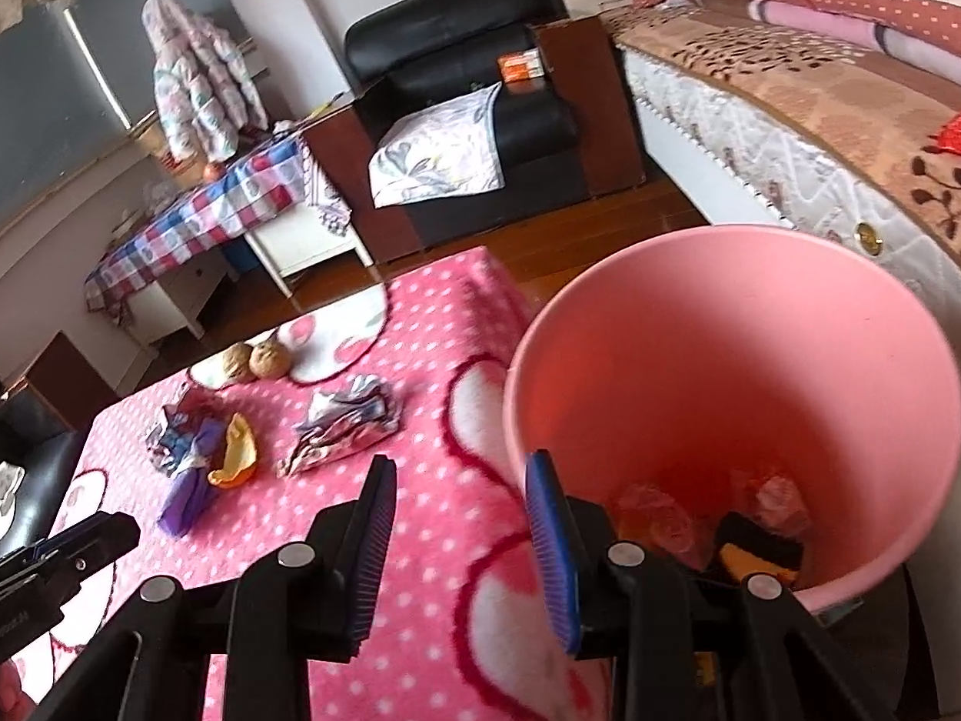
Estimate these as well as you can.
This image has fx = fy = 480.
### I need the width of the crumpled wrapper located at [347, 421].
The true width of the crumpled wrapper located at [347, 421] is 42mm.

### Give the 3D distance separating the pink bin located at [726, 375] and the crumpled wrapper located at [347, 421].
The distance of the pink bin located at [726, 375] from the crumpled wrapper located at [347, 421] is about 253mm.

